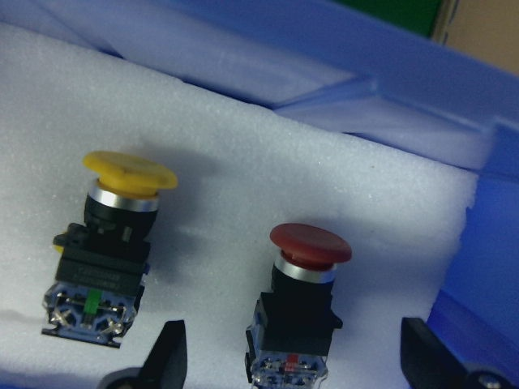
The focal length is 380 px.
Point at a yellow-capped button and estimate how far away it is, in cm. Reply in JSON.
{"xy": [126, 174], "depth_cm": 14.8}
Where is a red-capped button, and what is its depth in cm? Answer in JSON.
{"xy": [310, 247], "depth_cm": 16.7}
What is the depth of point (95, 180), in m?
0.155
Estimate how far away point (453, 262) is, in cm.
21.1
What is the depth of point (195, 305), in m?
0.190
